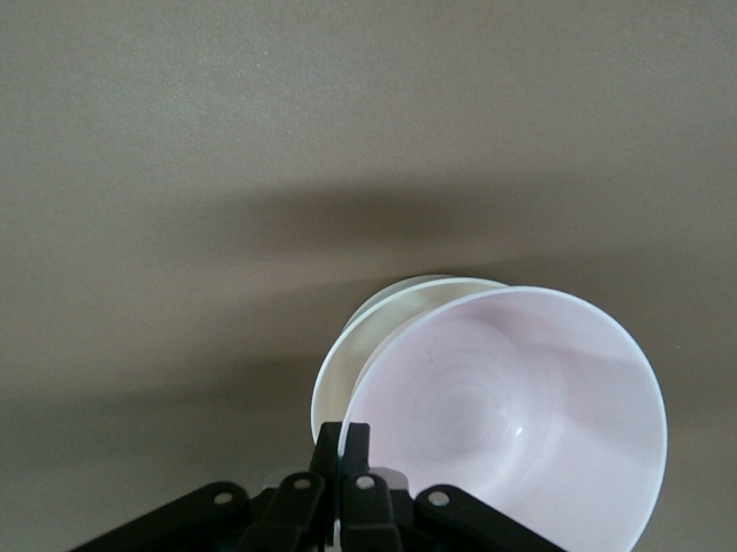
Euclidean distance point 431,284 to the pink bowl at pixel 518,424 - 0.079 metres
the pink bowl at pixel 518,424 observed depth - 0.209 metres
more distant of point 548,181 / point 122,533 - Point 548,181
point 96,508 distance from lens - 0.240 metres
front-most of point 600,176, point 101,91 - Point 101,91
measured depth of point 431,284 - 0.202 metres
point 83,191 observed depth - 0.193 metres
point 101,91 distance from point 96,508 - 0.214 metres
